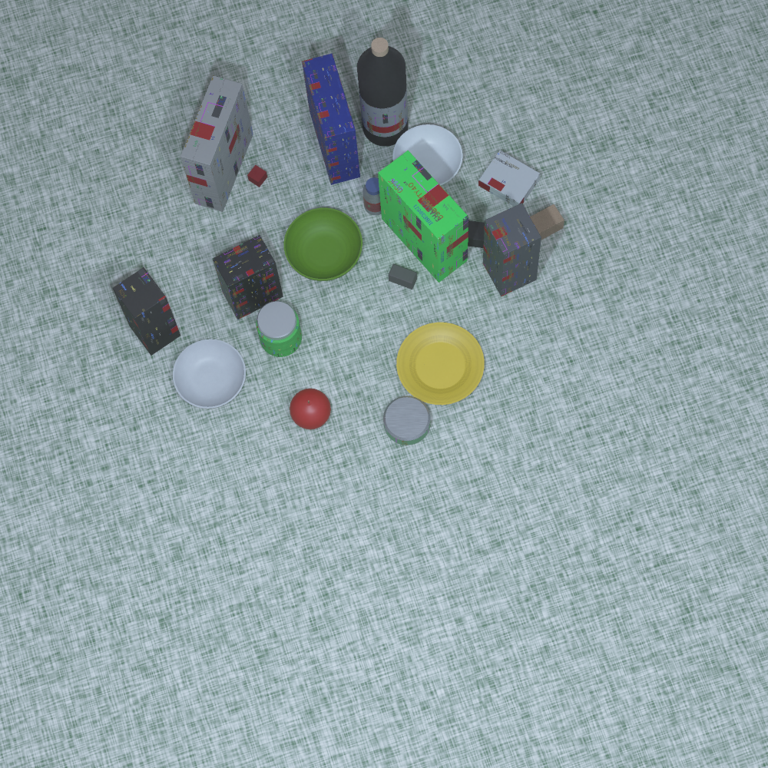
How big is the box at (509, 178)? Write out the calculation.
Actual span ≈ 9.3 cm
Edge pixels: (487, 166), (530, 191)
Apparent span = √((530 - 487)² + (191 - 166)²) = 50 px
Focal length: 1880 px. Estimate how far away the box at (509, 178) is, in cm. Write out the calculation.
Depth = focal length · actual span / apparent span = 1880 · 9.3 / 50 = 349.7 cm
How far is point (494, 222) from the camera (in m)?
3.310
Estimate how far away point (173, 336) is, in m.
3.455
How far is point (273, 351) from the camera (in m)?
3.423
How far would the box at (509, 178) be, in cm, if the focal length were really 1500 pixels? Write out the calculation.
Depth = focal length · actual span / apparent span = 1500 · 9.3 / 50 = 279.0 cm
